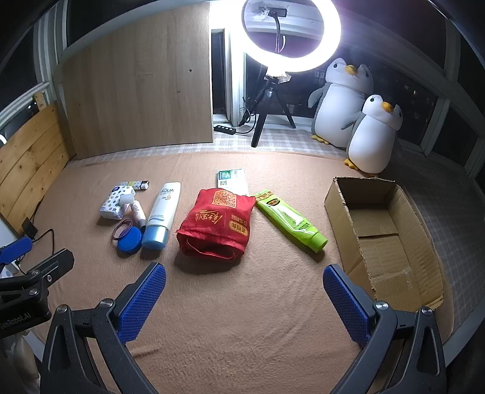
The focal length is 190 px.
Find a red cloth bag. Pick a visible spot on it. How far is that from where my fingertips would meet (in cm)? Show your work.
Where the fingertips would meet: at (245, 261), depth ≈ 12.9 cm
Red cloth bag: at (217, 224), depth ≈ 25.9 cm
Forward = object depth - fingertip depth = 25.9 - 12.9 = 13.0 cm
Right of the fingertips ≈ -3.8 cm
Down from the fingertips ≈ -1.7 cm
Total distance = sqrt(forward^2 + right^2 + down^2) = sqrt(13.0^2 + (-3.8)^2 + (-1.7)^2) = 13.7 cm
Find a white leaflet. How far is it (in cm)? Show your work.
Location: (233, 178)
Edges: (216, 184), (246, 182)
Apparent size = sqrt((246 - 216)^2 + (184 - 182)^2) = 30 px
Physical size ≈ 6.0 cm
Distance from the camera = focal length * physical size / apparent size = 190 * 6.0 / 30 = 38.0 cm
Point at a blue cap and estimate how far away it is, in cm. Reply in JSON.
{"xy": [130, 241], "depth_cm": 27.0}
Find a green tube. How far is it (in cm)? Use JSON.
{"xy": [289, 219], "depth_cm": 29.9}
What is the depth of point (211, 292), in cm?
23.7
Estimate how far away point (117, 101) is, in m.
0.39
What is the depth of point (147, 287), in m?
0.09
